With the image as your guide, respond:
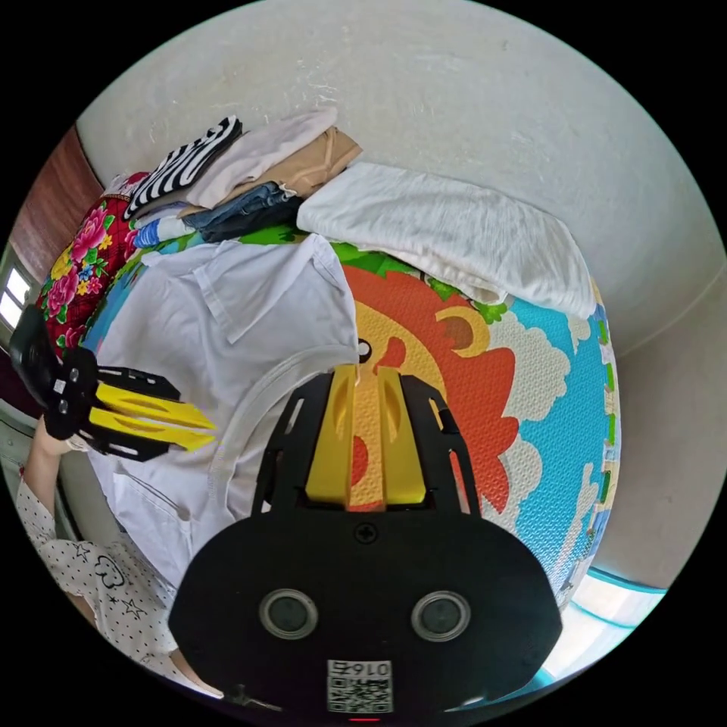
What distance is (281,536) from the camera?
43mm

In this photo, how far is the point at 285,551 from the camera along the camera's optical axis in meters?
0.040

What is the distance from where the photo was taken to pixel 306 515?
4.8 centimetres

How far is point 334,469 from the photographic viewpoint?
2.62 inches

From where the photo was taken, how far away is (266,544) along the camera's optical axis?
4.0cm

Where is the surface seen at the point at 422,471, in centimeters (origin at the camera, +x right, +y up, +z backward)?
(1.9, -3.4, -6.6)

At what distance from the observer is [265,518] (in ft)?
0.153

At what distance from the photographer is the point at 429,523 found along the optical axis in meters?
0.046

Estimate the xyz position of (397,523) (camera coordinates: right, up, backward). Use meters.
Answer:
(0.008, -0.040, -0.047)

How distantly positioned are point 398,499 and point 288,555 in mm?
36

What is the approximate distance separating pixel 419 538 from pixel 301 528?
3.1cm

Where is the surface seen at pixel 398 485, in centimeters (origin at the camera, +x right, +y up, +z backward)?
(1.0, -3.7, -6.2)

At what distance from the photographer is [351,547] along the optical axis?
4.2 cm

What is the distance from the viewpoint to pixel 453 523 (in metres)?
0.046
